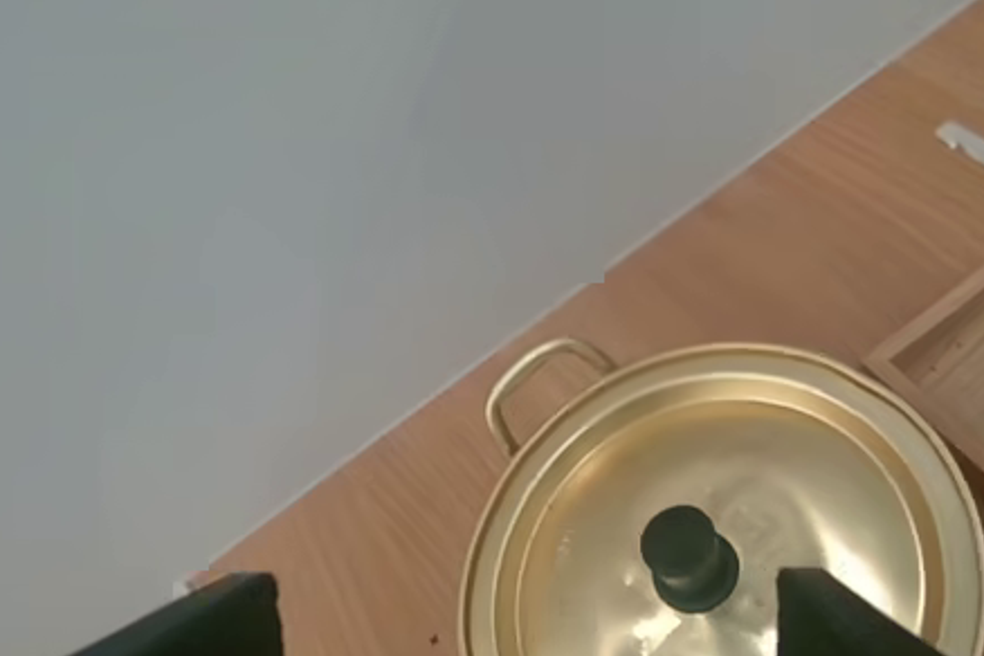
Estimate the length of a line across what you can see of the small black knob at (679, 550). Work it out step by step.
Real size: about 3.4 cm
Endpoints: (653, 516), (720, 603)
Size in pixels = sqrt((720 - 653)^2 + (603 - 516)^2) = 110 px
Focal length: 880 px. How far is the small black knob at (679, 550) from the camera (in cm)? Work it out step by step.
Depth = focal length * real size / size in pixels = 880 * 3.4 / 110 = 27.2 cm
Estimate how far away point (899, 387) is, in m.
0.345
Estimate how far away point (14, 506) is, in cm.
36.5
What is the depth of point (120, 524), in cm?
40.0
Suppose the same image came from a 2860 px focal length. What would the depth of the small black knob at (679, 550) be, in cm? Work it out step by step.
Depth = focal length * real size / size in pixels = 2860 * 3.4 / 110 = 88.4 cm
